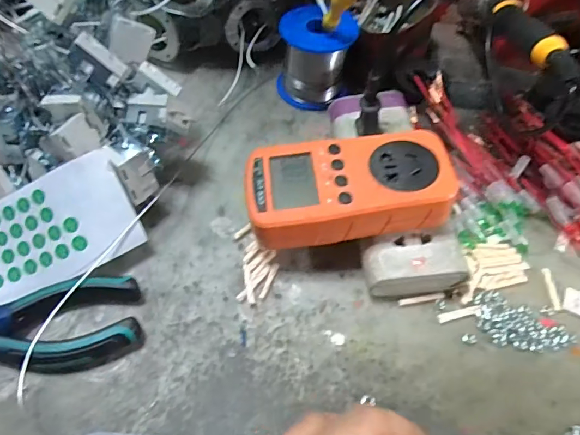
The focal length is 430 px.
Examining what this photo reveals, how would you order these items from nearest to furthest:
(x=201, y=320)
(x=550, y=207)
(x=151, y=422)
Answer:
(x=151, y=422) → (x=201, y=320) → (x=550, y=207)

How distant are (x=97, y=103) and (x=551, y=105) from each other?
1.221 ft

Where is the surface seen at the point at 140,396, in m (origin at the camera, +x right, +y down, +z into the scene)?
(-0.088, 0.105, 0.249)

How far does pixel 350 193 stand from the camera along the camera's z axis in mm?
268

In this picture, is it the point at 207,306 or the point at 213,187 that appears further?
the point at 213,187

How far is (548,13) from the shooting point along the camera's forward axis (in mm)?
400

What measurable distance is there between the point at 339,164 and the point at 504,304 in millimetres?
142

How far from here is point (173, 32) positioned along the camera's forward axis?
392mm

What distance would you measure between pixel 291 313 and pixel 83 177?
16.1 centimetres

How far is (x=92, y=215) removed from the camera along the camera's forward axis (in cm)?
27.3

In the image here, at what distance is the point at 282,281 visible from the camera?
0.297 metres

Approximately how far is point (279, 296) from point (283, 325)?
21 millimetres

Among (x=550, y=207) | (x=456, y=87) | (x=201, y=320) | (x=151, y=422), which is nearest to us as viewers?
(x=151, y=422)

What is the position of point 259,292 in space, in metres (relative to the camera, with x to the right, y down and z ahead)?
(-0.021, 0.050, 0.290)

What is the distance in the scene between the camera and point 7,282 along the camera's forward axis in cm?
27.5

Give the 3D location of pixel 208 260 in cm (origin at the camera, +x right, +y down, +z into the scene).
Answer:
(-5.8, 3.0, 30.3)

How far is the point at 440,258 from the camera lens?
0.920 ft

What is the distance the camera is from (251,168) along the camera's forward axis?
0.948 feet

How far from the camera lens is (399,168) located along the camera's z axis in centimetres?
27.8

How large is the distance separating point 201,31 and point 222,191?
0.184 metres

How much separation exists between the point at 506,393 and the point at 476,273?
77mm

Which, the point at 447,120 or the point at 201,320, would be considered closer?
the point at 201,320
